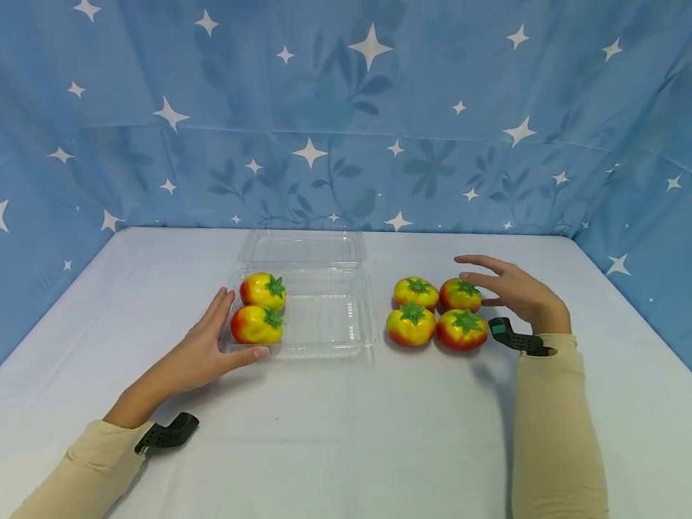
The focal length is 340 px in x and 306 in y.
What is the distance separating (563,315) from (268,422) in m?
0.394

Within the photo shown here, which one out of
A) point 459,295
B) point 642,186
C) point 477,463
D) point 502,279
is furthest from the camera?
point 642,186

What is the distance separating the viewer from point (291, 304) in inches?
23.17

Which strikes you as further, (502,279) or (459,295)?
(459,295)

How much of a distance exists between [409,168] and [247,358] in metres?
0.467

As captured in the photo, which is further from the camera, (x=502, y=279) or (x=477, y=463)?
(x=502, y=279)

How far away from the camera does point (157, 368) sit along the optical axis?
406 mm

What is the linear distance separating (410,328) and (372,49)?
1.523ft

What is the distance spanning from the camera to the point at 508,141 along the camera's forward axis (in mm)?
608

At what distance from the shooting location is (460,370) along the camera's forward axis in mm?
494

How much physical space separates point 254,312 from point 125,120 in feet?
1.401

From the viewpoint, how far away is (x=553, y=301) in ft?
1.367

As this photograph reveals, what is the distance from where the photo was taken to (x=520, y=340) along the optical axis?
0.410 metres

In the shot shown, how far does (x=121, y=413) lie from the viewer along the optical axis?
1.193ft

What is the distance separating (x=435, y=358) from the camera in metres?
0.510

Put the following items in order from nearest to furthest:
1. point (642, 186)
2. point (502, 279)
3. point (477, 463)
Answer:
point (477, 463) < point (502, 279) < point (642, 186)

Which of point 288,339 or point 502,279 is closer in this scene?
point 502,279

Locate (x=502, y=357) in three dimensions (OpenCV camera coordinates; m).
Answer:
(0.241, 0.167, 0.512)

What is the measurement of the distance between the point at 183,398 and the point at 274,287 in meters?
0.202

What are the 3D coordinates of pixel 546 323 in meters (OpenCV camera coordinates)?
(0.253, 0.090, 0.417)

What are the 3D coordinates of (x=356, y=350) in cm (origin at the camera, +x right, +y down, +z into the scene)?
(1.6, 15.4, 51.7)

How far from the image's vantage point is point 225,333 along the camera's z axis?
0.521m

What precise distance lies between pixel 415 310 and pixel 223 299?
0.284 m
